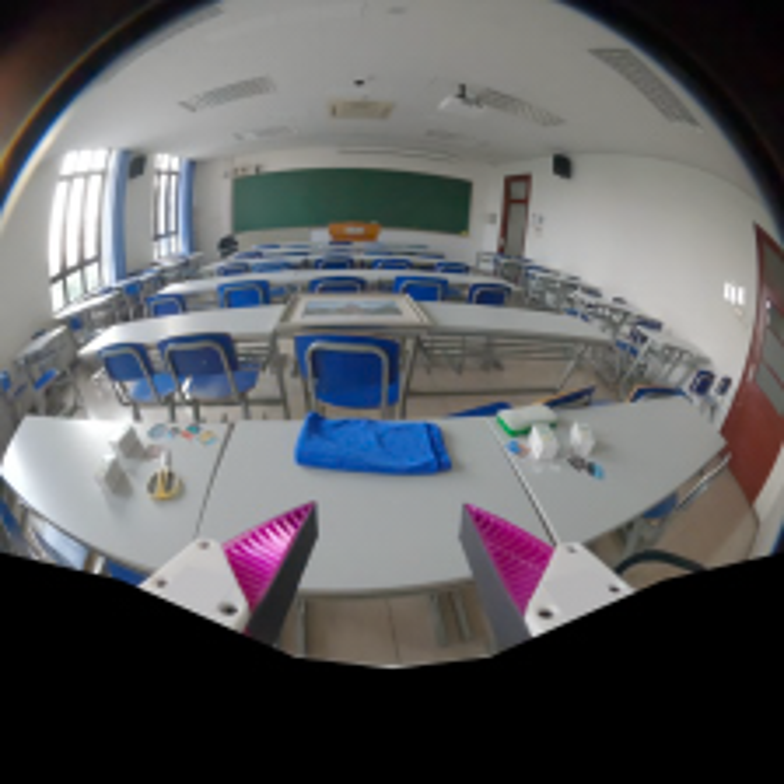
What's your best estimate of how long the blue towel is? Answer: 0.30 m
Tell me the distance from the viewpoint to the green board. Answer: 5.54 m
